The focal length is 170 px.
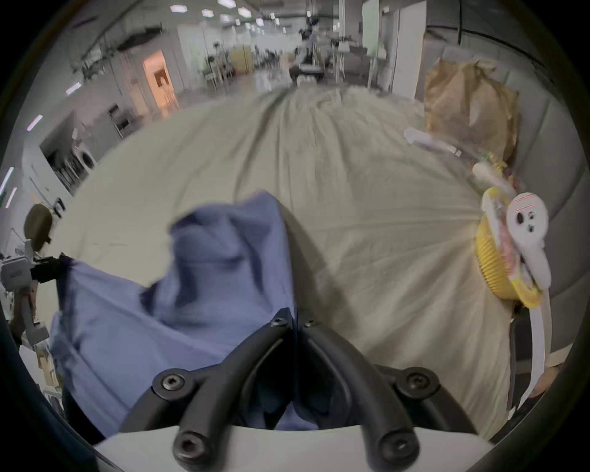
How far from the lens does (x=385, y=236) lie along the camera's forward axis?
0.582 ft

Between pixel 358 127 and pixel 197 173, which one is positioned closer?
pixel 197 173

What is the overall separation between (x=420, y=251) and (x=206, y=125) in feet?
1.913

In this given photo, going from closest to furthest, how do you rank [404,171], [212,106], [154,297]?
[154,297], [404,171], [212,106]

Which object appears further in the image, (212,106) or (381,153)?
(212,106)

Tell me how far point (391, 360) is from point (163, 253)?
0.287m

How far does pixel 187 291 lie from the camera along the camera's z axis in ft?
0.512

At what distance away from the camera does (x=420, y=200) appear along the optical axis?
199 mm

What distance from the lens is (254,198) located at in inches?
8.29

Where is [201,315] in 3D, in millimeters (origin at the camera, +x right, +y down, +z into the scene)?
(-93, 78, 145)

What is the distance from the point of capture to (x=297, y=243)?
18.3 cm

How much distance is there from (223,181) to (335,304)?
23.1 cm

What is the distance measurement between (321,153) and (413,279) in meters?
0.225

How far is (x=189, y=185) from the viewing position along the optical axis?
25.4 cm

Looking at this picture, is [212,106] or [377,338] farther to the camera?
[212,106]

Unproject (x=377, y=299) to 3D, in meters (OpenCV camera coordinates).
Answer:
(0.077, 0.059, 0.146)

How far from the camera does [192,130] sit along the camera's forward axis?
0.407 m

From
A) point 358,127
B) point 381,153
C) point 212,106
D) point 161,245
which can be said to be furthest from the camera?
point 212,106

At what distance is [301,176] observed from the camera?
0.234 m

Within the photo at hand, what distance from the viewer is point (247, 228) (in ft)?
0.591

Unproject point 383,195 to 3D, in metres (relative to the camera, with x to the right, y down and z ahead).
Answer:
(0.117, -0.054, 0.207)

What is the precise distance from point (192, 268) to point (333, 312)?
0.153m

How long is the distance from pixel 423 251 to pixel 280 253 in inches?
6.28
